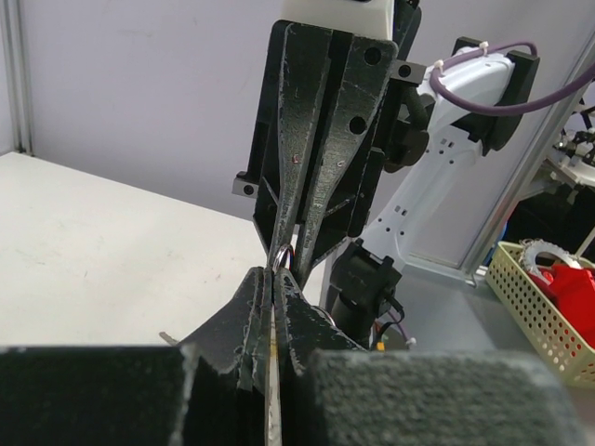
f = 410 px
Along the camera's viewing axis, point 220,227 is 76 centimetres out.
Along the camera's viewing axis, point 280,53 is 18 centimetres out.
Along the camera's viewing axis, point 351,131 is 18 centimetres out.
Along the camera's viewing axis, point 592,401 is 60 centimetres out.
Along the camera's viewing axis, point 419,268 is 82 centimetres out.
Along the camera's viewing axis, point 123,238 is 65 centimetres out.
